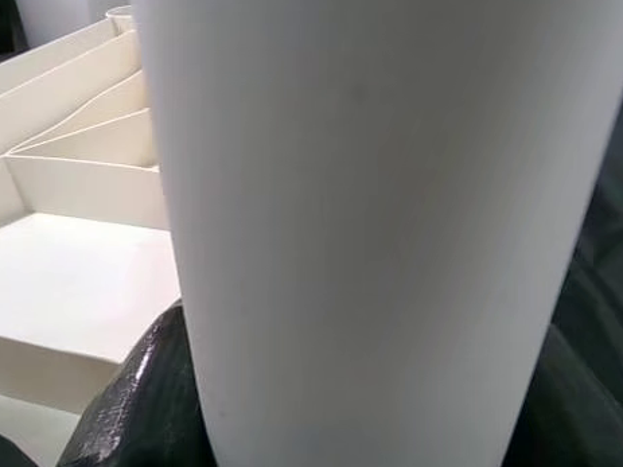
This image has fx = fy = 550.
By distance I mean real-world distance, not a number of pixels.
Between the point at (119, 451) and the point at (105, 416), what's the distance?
about 6 millimetres
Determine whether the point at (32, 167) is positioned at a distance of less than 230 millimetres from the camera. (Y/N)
N
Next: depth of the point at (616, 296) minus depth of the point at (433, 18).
about 231 millimetres
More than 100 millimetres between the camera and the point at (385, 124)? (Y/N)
N
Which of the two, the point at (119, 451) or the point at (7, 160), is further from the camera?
the point at (7, 160)
